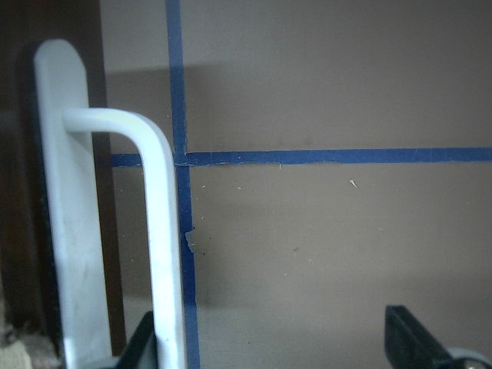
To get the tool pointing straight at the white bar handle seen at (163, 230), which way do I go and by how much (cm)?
Left by 4.1 centimetres, up by 4.7 centimetres
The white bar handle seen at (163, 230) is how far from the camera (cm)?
12.1 centimetres
